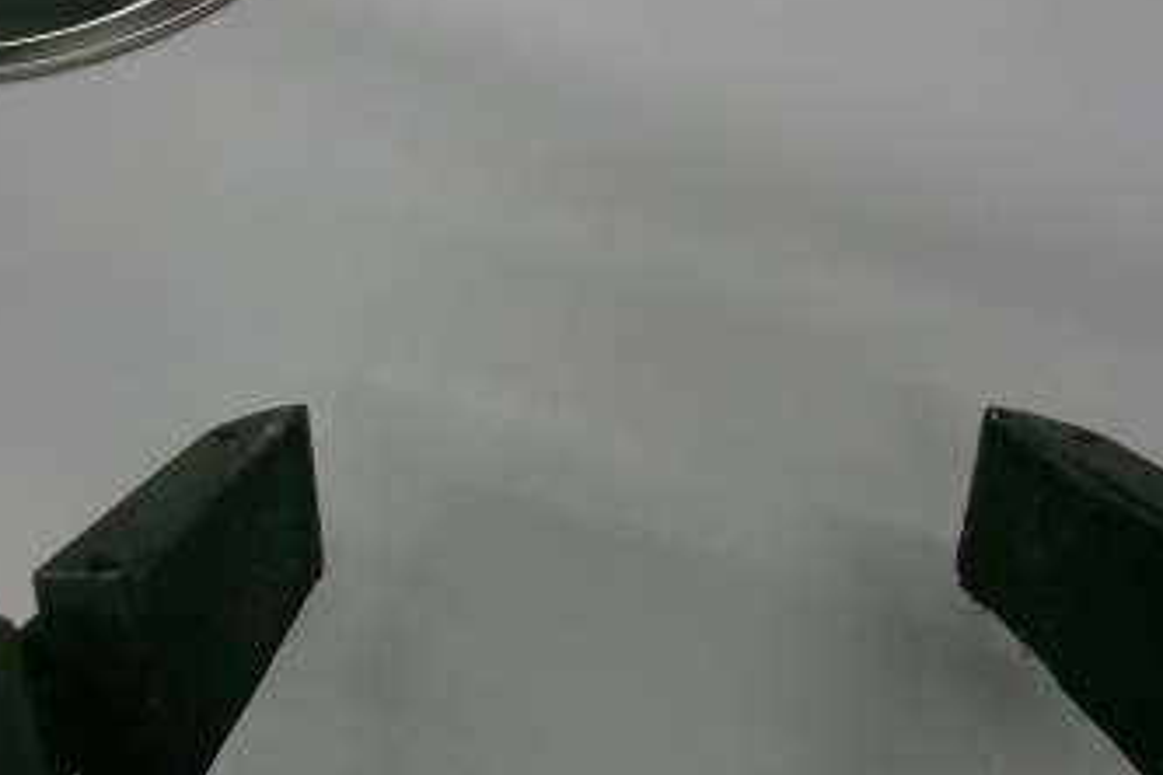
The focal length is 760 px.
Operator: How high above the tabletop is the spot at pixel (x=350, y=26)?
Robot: 0.00 metres.
